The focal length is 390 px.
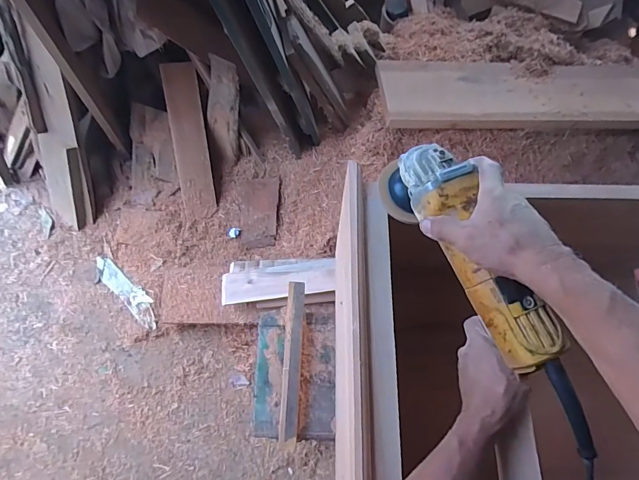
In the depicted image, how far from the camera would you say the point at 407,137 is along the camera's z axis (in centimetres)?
118.7

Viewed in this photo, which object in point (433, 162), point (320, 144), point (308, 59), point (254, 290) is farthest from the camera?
point (320, 144)

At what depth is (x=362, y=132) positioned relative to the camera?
1.244 meters

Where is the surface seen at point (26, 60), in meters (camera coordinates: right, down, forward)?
(-0.844, -0.516, 1.122)

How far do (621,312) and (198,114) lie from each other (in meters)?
1.311

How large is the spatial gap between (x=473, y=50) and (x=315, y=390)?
118.2 cm

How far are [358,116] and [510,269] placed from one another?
1091 millimetres

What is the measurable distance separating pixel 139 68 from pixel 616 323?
1475mm

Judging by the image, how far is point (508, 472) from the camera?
43.5 centimetres

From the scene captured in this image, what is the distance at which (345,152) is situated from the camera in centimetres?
125.6

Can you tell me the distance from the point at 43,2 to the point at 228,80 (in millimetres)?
474

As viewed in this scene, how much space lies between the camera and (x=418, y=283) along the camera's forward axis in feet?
2.556

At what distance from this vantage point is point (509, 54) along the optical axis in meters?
1.259

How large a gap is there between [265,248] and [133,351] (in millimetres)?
550

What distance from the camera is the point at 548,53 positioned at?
4.151ft

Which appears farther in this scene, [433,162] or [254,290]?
[254,290]

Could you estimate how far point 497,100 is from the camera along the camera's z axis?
1.170 metres

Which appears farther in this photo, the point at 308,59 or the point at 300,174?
the point at 300,174

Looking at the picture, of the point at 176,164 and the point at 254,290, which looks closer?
the point at 254,290

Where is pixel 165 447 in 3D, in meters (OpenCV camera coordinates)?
(-0.478, 0.645, 1.209)

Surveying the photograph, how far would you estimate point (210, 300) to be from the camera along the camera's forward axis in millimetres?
1220

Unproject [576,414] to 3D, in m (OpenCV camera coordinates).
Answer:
(0.232, 0.158, 0.351)

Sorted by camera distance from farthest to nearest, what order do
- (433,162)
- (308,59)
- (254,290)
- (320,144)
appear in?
(320,144)
(254,290)
(308,59)
(433,162)
